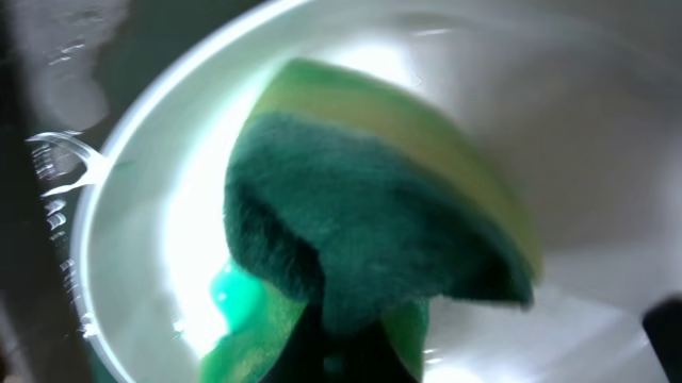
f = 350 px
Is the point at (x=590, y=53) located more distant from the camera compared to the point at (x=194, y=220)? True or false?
False

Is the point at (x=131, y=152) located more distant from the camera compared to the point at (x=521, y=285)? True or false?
False

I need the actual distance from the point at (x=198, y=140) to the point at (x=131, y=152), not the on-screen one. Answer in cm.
1.8 cm

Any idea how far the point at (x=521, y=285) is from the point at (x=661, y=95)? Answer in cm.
6.3 cm

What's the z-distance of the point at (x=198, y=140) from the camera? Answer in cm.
9.0 cm

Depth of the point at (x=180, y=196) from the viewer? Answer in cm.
9.9 cm

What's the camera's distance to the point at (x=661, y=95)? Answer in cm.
8.2 cm

